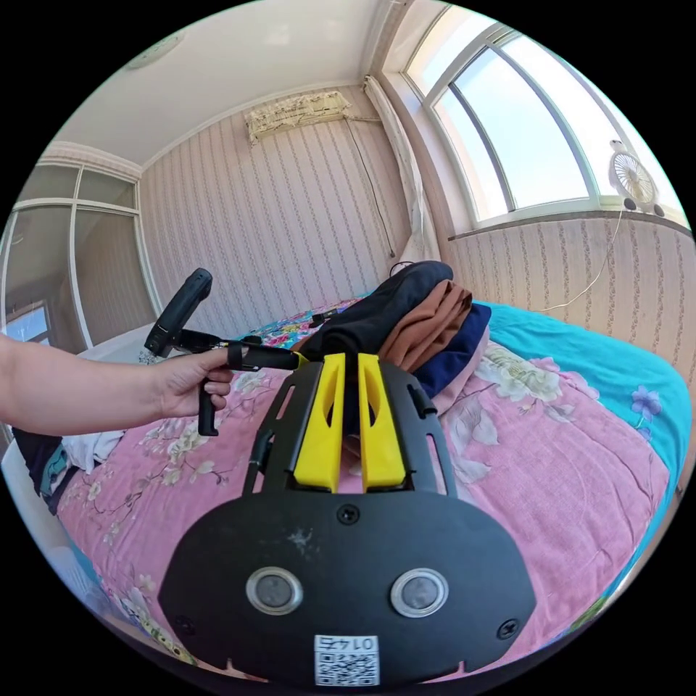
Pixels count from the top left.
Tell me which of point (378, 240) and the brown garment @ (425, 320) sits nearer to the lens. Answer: The brown garment @ (425, 320).
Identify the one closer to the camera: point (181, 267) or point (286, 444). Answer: Point (286, 444).
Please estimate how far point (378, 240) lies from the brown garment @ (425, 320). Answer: 1.88 m.
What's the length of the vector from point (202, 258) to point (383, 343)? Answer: 2.37 m.
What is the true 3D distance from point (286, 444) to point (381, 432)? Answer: 0.04 m.
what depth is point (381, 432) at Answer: 0.07 m.
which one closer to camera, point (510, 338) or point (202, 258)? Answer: Point (510, 338).
